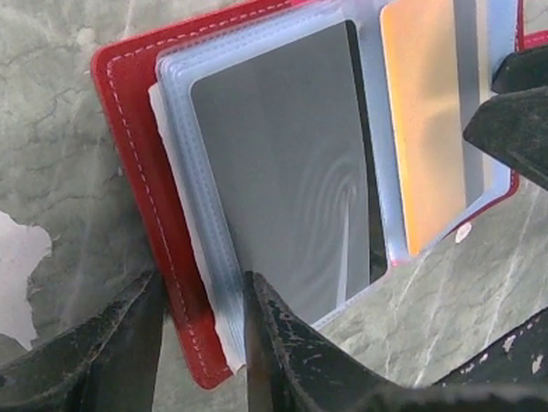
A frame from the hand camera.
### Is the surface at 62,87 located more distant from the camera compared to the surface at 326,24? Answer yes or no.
no

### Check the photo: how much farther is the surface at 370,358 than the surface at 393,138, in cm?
The surface at 370,358 sits 4.7cm further back.

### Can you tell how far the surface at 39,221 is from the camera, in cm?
It's roughly 12.6cm from the lens.

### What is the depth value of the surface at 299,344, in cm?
I'd estimate 9.4cm.

